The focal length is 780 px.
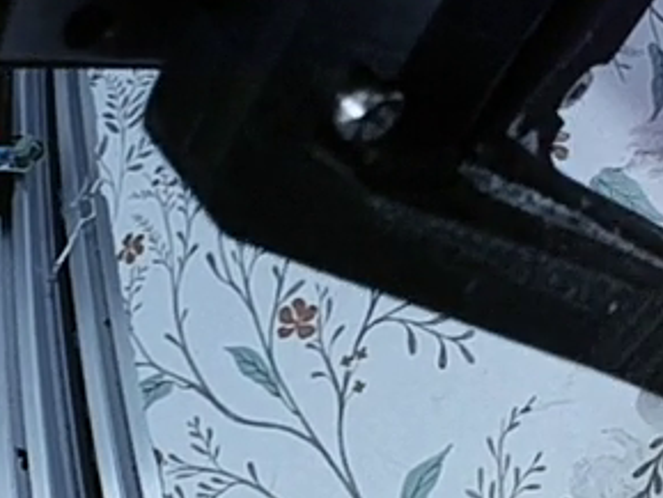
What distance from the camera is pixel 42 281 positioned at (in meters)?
0.333

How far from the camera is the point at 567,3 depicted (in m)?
0.075

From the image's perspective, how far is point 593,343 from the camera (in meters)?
0.067

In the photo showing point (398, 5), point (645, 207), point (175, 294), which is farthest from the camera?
point (175, 294)

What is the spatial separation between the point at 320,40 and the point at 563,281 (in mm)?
30

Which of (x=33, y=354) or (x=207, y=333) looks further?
(x=33, y=354)

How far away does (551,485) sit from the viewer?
0.200 metres

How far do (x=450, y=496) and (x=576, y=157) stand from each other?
117 millimetres

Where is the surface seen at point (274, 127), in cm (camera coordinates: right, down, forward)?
(-0.5, -1.1, 7.1)

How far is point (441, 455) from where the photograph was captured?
218 millimetres

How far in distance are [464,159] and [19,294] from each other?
298mm

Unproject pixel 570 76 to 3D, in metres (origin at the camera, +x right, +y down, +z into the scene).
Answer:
(0.027, -0.019, 0.084)

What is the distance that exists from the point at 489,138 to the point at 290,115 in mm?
24

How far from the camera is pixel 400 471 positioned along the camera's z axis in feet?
0.725

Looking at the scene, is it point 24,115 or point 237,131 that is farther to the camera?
point 24,115

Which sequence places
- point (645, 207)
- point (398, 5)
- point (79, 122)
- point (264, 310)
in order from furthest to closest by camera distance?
1. point (79, 122)
2. point (264, 310)
3. point (645, 207)
4. point (398, 5)

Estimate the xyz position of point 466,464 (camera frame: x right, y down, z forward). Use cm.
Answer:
(3.8, 6.1, 21.3)

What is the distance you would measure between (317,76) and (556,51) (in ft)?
0.093

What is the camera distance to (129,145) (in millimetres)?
355

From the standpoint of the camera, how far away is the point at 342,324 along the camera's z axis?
10.03 inches

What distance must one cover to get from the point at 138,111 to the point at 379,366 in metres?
0.193

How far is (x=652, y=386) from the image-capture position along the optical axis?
65 millimetres

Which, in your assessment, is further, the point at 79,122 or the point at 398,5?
the point at 79,122
